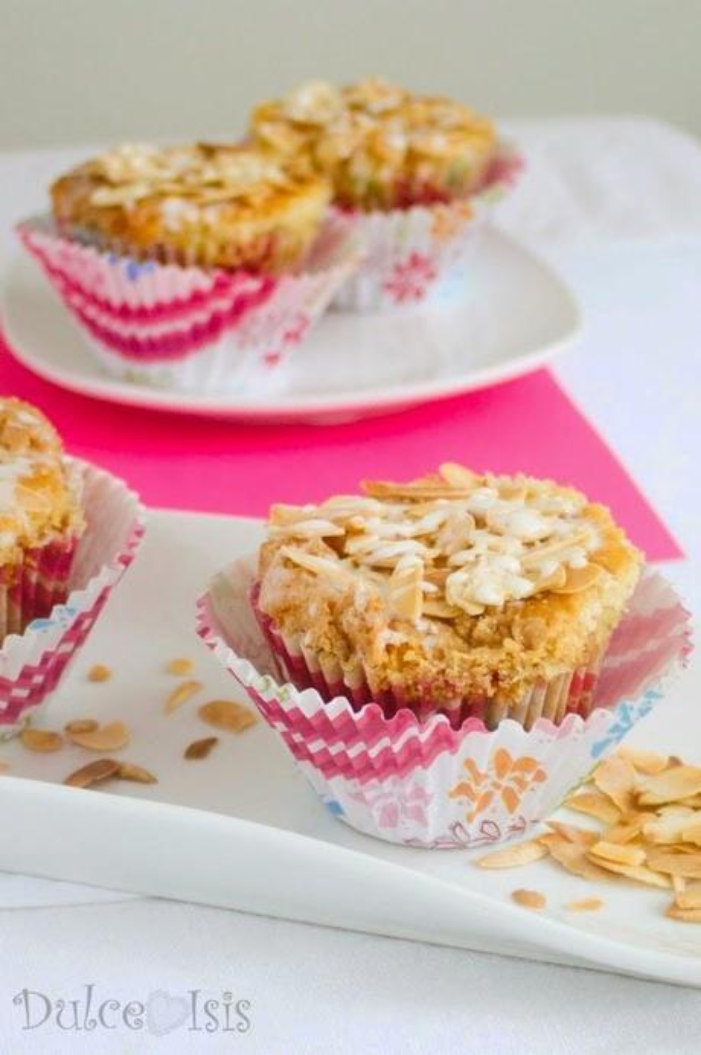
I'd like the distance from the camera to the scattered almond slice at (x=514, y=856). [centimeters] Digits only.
49.7
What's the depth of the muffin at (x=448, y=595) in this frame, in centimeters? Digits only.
49.9
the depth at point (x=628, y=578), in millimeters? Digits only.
515
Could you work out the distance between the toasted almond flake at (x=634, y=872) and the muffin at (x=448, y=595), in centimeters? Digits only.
5.9
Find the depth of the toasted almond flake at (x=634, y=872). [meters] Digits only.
0.485
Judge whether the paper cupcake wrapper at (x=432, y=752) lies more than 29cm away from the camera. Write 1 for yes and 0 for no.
1
